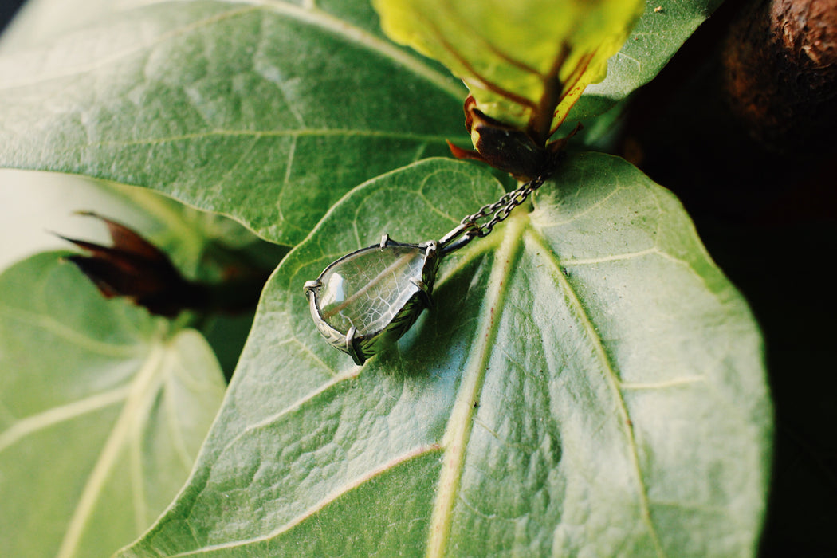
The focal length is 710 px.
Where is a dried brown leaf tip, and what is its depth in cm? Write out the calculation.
Location: (136, 272)
Opposite edges: (57, 235), (205, 307)
Apparent size = √((205 - 57)² + (307 - 235)²) = 165 px
Real size ≈ 3.1 cm
Depth = focal length · real size / apparent size = 710 · 3.1 / 165 = 13.3 cm
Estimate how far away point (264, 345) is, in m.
0.102
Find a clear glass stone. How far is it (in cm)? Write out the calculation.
Location: (370, 288)
Opposite edges: (322, 317), (424, 253)
Apparent size = √((424 - 322)² + (317 - 253)²) = 120 px
Real size ≈ 1.7 cm
Depth = focal length · real size / apparent size = 710 · 1.7 / 120 = 10.1 cm
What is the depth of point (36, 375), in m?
0.143
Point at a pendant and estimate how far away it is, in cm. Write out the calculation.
Location: (391, 282)
Opposite edges: (320, 332), (544, 178)
Apparent size = √((544 - 320)² + (332 - 178)²) = 272 px
Real size ≈ 3.8 cm
Depth = focal length · real size / apparent size = 710 · 3.8 / 272 = 9.9 cm
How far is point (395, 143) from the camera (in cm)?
12.3
